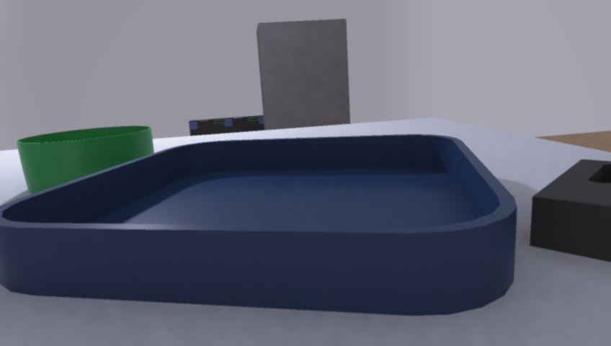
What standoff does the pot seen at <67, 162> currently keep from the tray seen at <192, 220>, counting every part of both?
39mm
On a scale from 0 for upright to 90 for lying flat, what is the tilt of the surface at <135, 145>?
1 deg
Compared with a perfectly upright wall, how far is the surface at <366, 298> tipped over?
0 deg
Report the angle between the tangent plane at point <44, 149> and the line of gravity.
0 deg
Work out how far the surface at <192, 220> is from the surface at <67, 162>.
194mm
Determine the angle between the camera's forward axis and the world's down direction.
77 deg
